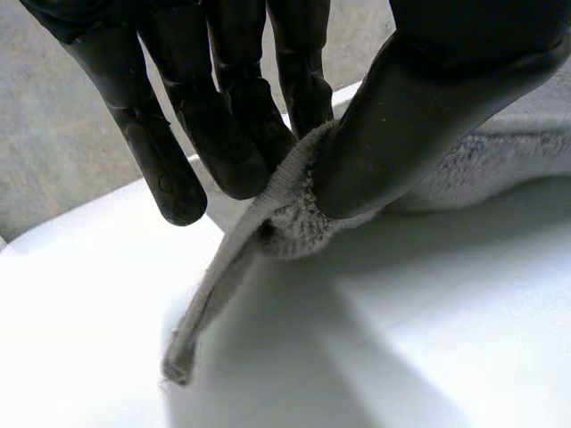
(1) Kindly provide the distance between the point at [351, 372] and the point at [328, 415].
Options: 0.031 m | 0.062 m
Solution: 0.031 m
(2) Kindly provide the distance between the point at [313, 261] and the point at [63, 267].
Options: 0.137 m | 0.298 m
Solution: 0.298 m
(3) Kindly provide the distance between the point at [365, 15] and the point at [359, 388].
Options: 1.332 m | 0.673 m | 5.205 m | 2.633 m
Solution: 0.673 m
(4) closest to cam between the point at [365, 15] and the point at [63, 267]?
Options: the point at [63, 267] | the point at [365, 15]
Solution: the point at [63, 267]
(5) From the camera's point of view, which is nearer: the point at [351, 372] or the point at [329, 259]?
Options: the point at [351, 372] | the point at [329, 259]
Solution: the point at [351, 372]
